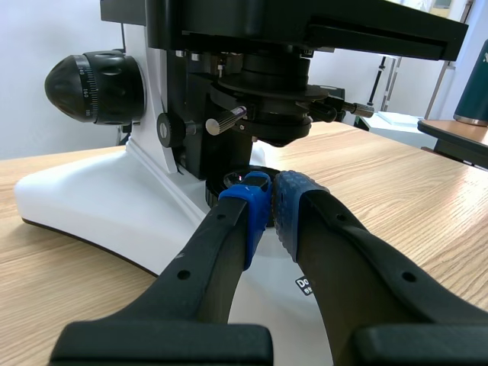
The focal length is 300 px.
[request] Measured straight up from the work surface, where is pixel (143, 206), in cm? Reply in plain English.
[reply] Its height is 5.6 cm.
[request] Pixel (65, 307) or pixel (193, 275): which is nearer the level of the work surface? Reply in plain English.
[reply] Pixel (65, 307) is lower.
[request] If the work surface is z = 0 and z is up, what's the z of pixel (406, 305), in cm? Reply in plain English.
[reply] It's 12.6 cm up.
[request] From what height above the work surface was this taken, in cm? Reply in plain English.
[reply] The camera is at 16.9 cm.
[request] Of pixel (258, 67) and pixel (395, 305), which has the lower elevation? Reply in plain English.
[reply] It's pixel (395, 305).
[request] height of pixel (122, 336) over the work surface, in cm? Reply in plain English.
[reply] It's 12.8 cm up.
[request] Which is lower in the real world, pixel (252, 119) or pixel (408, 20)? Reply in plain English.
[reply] It's pixel (252, 119).
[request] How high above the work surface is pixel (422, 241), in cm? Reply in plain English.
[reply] Its height is 0.0 cm.
